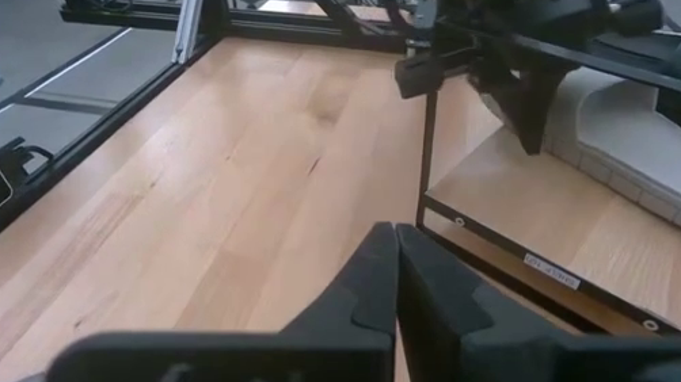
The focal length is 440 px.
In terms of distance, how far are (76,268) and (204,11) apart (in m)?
0.46

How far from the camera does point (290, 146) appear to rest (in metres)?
0.46

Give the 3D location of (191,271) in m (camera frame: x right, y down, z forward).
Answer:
(-0.112, 0.061, 0.336)

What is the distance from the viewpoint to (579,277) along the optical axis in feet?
0.89

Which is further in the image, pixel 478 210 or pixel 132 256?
pixel 132 256

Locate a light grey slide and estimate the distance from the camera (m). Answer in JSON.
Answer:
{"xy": [654, 142], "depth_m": 0.330}

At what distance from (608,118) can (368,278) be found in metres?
0.34

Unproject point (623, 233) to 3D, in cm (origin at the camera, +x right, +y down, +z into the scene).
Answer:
(19.3, 2.9, 29.6)

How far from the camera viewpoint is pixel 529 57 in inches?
11.34

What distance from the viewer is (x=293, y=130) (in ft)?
1.59

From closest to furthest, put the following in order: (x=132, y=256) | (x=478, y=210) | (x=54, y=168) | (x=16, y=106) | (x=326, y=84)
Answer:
(x=478, y=210) < (x=132, y=256) < (x=54, y=168) < (x=326, y=84) < (x=16, y=106)

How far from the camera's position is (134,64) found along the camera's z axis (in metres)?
2.70

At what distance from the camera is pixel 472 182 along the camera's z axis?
0.34 m

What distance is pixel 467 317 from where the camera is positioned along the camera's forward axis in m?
0.06

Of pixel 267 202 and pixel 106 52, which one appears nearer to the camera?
pixel 267 202

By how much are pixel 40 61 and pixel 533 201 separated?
10.749 ft

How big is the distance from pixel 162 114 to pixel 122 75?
240.3cm

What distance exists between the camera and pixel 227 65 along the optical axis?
2.017 feet
